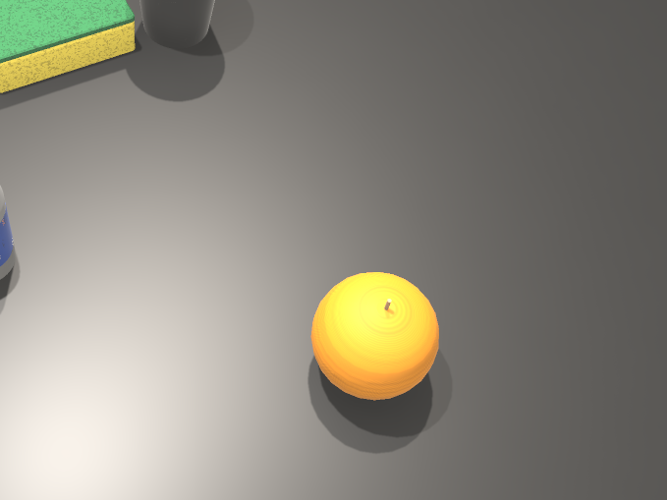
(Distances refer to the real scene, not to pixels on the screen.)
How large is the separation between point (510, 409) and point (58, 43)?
1.316ft

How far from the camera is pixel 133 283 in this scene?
0.720 m

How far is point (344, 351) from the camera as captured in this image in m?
0.651

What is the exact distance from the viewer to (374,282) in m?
0.667

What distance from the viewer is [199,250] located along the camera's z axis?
0.740 m

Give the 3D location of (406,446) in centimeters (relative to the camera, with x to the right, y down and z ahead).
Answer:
(4.6, 12.5, 69.0)

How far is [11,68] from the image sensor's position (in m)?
0.764

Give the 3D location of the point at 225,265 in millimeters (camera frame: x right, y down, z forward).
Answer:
(-73, 11, 737)

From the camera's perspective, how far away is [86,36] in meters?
0.780

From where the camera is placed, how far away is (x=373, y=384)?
2.153ft

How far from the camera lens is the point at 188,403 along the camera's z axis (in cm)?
68.3

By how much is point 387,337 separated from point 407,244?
134 millimetres

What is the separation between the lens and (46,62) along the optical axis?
0.778 meters

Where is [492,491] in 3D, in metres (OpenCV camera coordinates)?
(0.100, 0.152, 0.683)

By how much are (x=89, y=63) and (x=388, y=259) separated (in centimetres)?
26.4

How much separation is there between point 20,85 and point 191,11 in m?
0.134

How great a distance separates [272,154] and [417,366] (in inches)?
8.40
